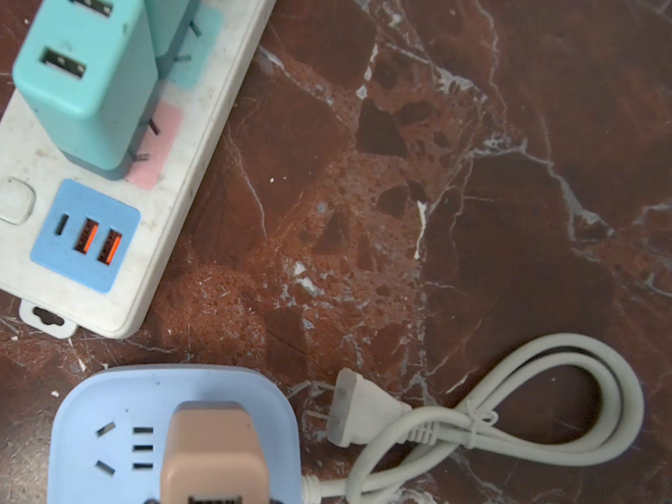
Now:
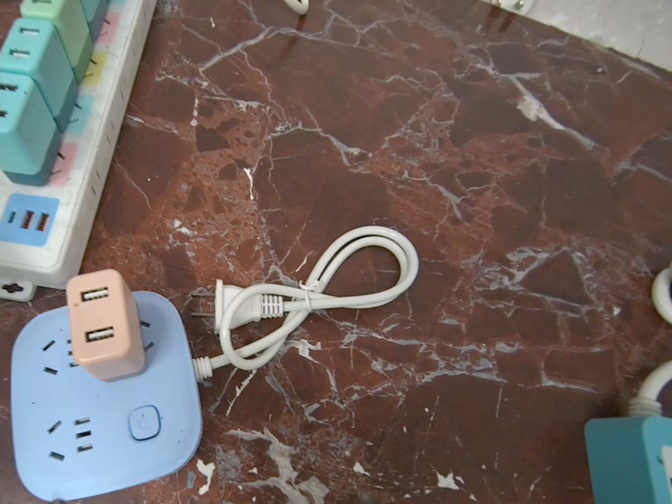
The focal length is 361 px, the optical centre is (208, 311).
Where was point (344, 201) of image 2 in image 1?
[546, 299]
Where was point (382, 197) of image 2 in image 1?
[603, 309]
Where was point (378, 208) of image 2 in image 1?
[591, 326]
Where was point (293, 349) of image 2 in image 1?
[411, 503]
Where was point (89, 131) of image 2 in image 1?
[207, 89]
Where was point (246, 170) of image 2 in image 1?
[421, 205]
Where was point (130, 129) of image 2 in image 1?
[260, 77]
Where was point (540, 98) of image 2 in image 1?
out of view
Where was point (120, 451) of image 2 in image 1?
out of view
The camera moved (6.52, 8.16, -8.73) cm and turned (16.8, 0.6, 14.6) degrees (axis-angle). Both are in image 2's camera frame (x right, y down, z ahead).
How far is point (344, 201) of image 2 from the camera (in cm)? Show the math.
Same point in image 1: (546, 299)
Lens distortion: small
Without the rotation = (546, 299) rotated by (-16.8, -0.6, -14.6) degrees = (538, 320)
Shift in x = 538 − 344 = 194 px
Pixels from centre = 538 − 208 = 330 px
Depth = (focal length × move right − pixels from centre × move ahead) / shift = (361 × 6.52 − 330 × (-8.73)) / 194 = (2353.72 − (-2880.9)) / 194 = 5234.62 / 194 = 27.0 cm
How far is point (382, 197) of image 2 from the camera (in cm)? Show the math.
Same point in image 1: (603, 309)
Lens distortion: small
Without the rotation = (603, 309) rotated by (-16.8, -0.6, -14.6) degrees = (595, 315)
Shift in x = 595 − 382 = 213 px
Pixels from centre = 595 − 208 = 387 px
Depth = (focal length × move right − pixels from centre × move ahead) / shift = (361 × 6.52 − 387 × (-8.73)) / 213 = (2353.72 − (-3378.51)) / 213 = 5732.23 / 213 = 26.9 cm
